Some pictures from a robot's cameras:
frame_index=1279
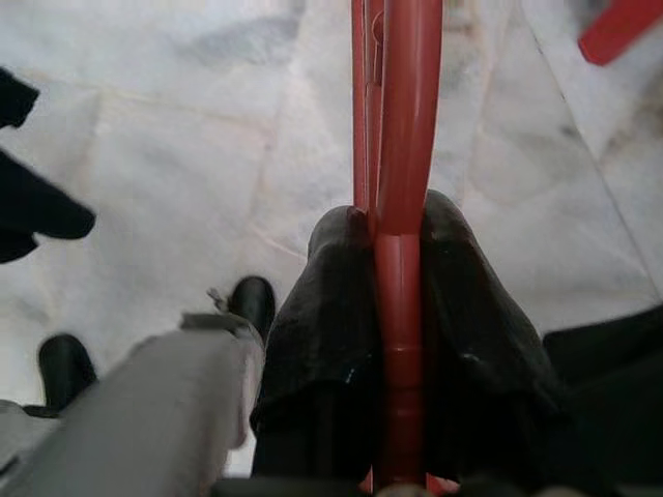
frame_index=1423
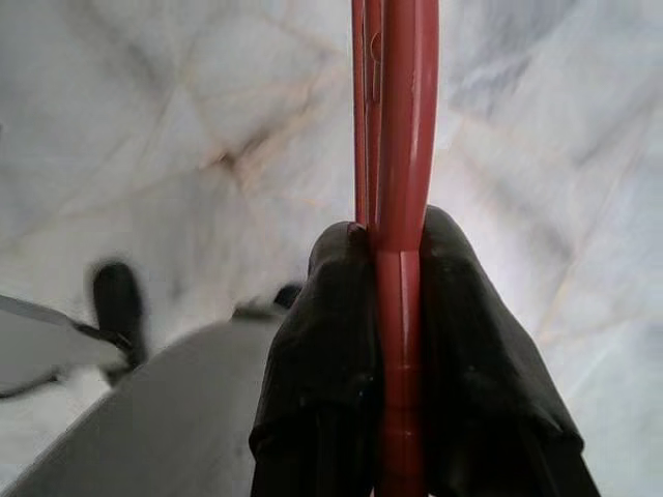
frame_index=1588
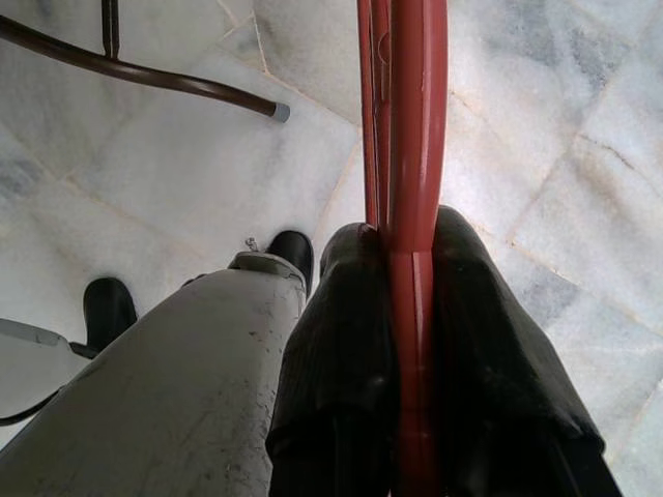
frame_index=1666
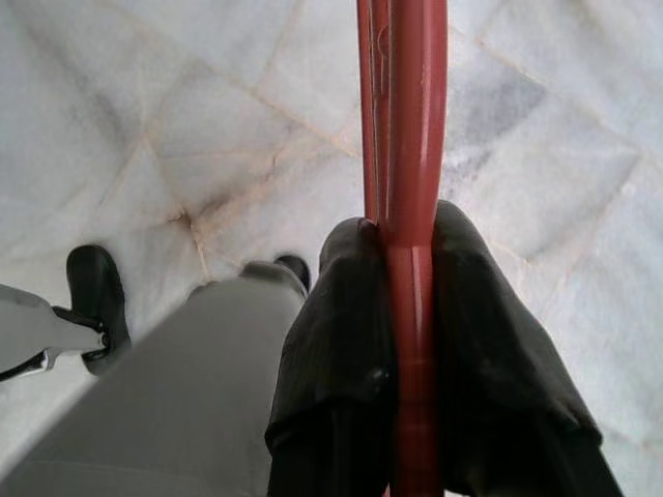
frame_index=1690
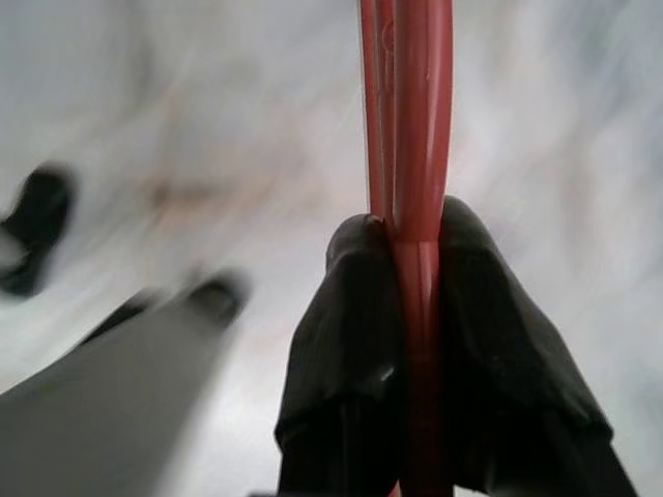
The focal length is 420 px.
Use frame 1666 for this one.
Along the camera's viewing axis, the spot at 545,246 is 65.8 cm out.
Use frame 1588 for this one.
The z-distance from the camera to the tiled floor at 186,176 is 61.2 cm.
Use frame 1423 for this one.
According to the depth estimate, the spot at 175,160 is 62.5 cm from the camera.
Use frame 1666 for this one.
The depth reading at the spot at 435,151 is 6.5 cm.
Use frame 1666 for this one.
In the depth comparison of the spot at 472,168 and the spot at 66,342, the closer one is the spot at 66,342.
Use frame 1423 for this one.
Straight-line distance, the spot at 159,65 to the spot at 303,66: 21.2 cm.
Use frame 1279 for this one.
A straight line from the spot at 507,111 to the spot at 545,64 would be 11.3 cm long.
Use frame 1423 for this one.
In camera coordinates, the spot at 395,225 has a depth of 6.9 cm.
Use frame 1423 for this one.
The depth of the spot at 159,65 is 62.4 cm.
